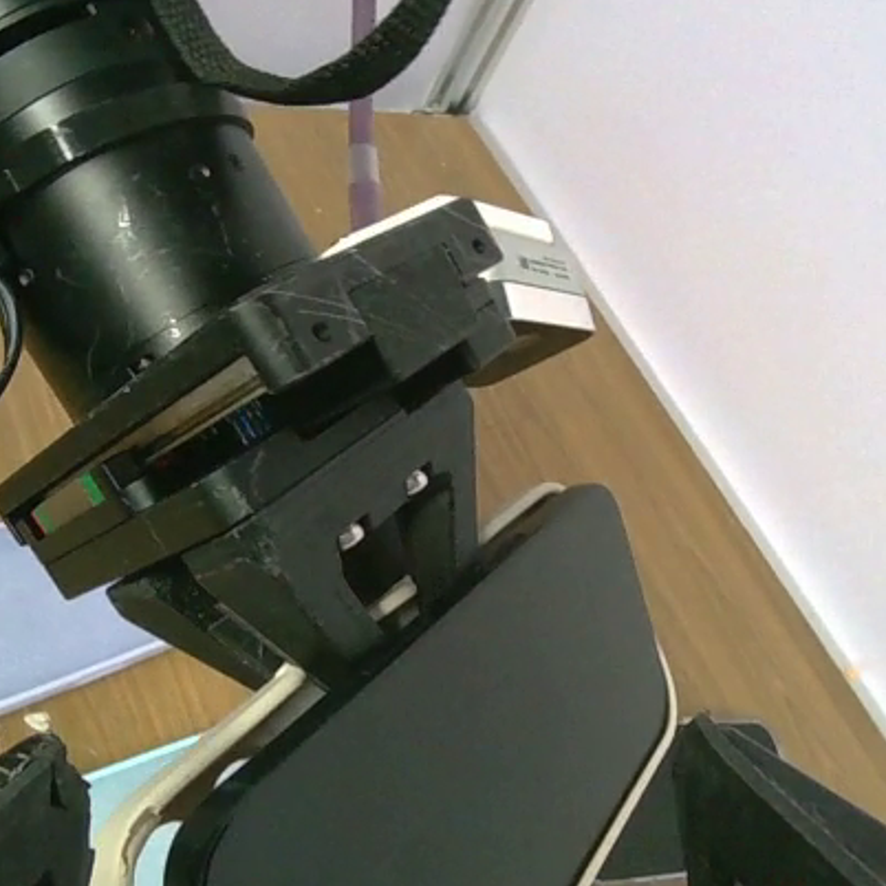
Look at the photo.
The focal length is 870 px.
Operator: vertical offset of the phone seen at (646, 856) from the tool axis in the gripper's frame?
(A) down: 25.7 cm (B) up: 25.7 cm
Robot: (A)
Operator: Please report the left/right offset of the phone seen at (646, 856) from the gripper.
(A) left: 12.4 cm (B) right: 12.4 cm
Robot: (B)
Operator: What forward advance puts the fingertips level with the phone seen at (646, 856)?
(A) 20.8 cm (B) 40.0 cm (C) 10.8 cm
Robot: (A)
